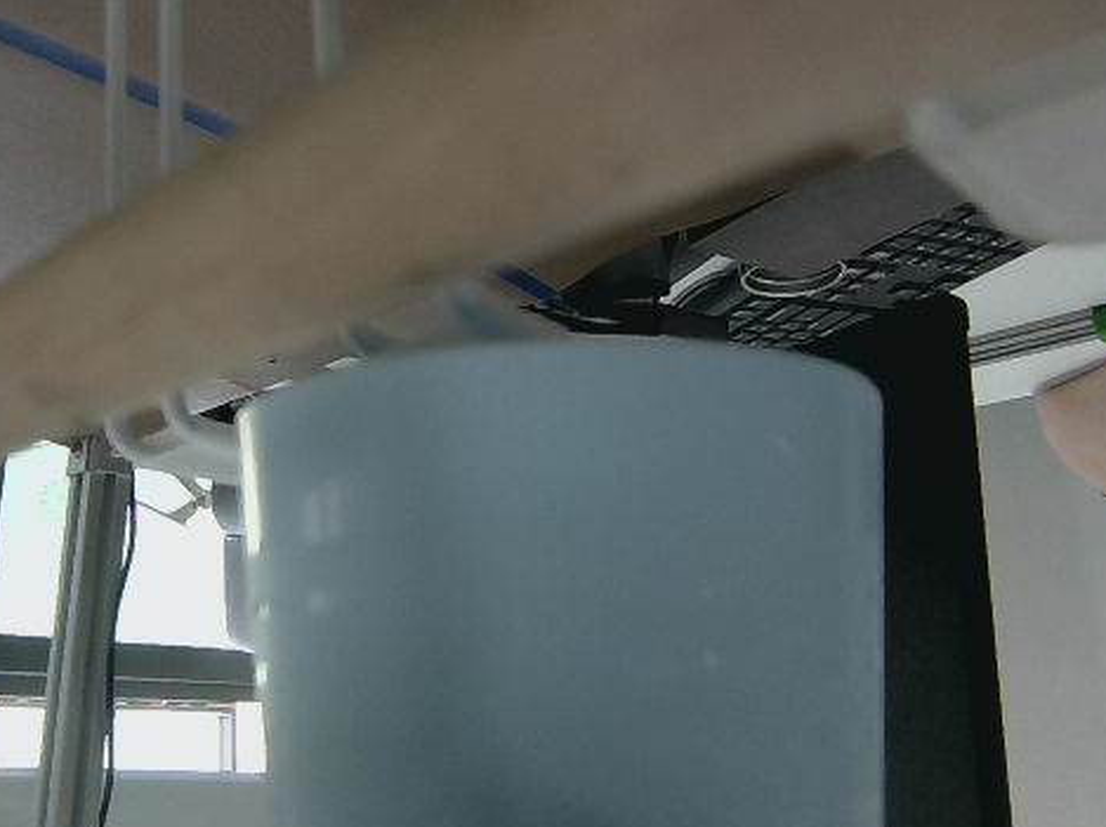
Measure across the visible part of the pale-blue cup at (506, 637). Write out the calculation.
Actual span ≈ 7.0 cm
Endpoints: (260, 637), (883, 637)
Span in pixels = 883 − 260 = 623 px
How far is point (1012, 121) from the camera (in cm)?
7.9
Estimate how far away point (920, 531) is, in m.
0.404
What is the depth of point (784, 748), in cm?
10.8
